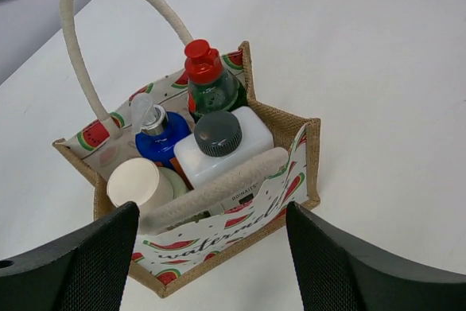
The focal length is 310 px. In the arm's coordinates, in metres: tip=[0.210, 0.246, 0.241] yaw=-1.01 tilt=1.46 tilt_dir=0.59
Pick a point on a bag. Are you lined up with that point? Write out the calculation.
Bag: at (175, 257)
Spot straight below the gripper: (265, 296)
Error right in the image ≈ -0.075 m
Error up in the image ≈ 0.026 m
Image right, in the arm's axes = (cos(yaw), sin(yaw)) = (cos(-1.01), sin(-1.01)) = (0.532, -0.847)
Image up, in the arm's axes = (-sin(yaw), cos(yaw)) = (0.847, 0.532)
Move = error right × image right + error up × image up = -0.075 × (0.532, -0.847) + 0.026 × (0.847, 0.532) = (-0.018, 0.077) m
Target = tip + move = (0.210, 0.246) + (-0.018, 0.077) = (0.192, 0.323) m
Length of the move = √((-0.018)² + 0.077²) = 0.079 m
Lined up (within 0.02 m)? 0.079 ≥ 0.02, so no
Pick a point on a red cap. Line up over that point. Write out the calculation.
Red cap: at (203, 64)
Spot straight below the gripper: (265, 296)
Error right in the image ≈ -0.013 m
Error up in the image ≈ 0.137 m
Image right, in the arm's axes = (cos(yaw), sin(yaw)) = (cos(-1.01), sin(-1.01)) = (0.532, -0.847)
Image up, in the arm's axes = (-sin(yaw), cos(yaw)) = (0.847, 0.532)
Move = error right × image right + error up × image up = -0.013 × (0.532, -0.847) + 0.137 × (0.847, 0.532) = (0.109, 0.084) m
Target = tip + move = (0.210, 0.246) + (0.109, 0.084) = (0.319, 0.330) m
Length of the move = √(0.109² + 0.084²) = 0.138 m
Already lined up (within 0.02 m)? 0.138 ≥ 0.02, so no
